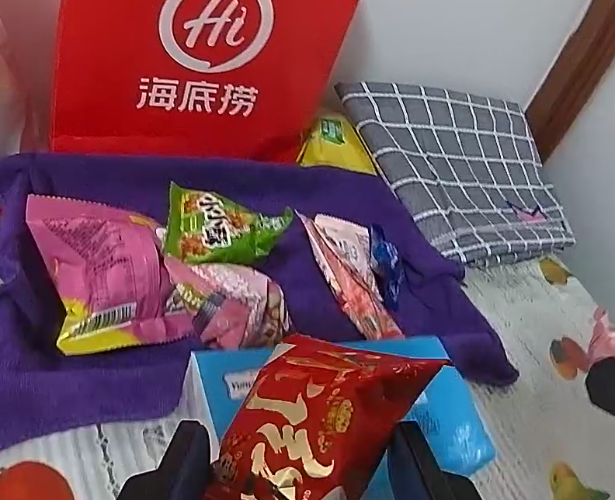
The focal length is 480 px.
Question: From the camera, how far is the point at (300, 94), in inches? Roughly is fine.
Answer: 16in

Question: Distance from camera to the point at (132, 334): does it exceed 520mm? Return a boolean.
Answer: False

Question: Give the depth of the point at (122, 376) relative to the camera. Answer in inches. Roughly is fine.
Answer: 9in

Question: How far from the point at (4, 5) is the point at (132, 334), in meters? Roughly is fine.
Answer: 0.32m

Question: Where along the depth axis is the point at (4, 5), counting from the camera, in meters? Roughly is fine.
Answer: 0.31m

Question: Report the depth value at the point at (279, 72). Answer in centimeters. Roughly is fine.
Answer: 37cm

